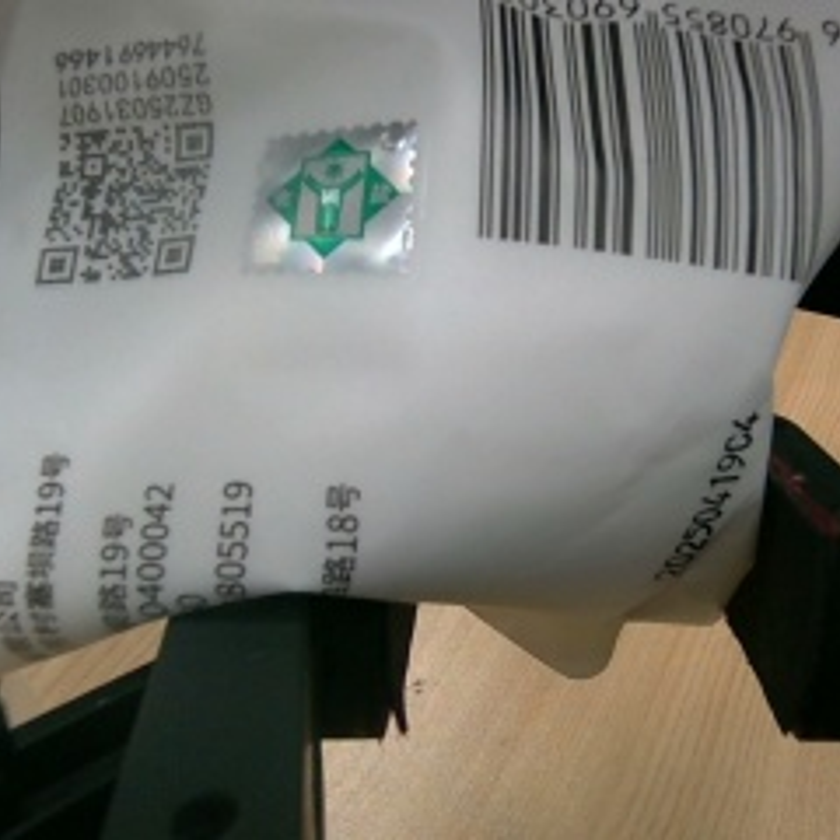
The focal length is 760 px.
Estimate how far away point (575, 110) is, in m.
0.064
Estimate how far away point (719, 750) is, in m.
0.187
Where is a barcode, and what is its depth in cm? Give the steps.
Position in the image: (652, 117)
Opposite edges: (485, 120), (819, 157)
Size in pixels = √((819 - 485)² + (157 - 120)²) = 336 px
Physical size ≈ 2.9 cm
Depth = focal length × physical size / size in pixels = 760 × 2.9 / 336 = 6.6 cm
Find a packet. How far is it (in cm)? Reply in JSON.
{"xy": [292, 306], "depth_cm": 6.2}
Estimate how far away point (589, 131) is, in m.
0.064
